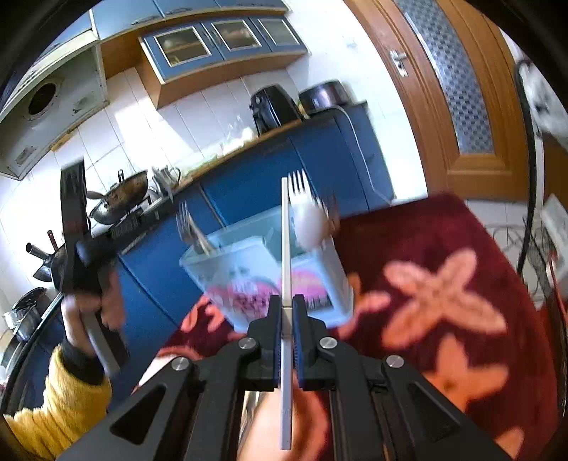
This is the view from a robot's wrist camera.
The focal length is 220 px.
relative depth the caddy at (220, 262) wrt the thin white flat utensil at (286, 248): 8.4 cm.
the dark red flowered cloth at (444, 255) range from camera: 24.2 cm.
the dark red flowered cloth at (444, 255) distance from the thin white flat utensil at (286, 248): 23.7 cm.
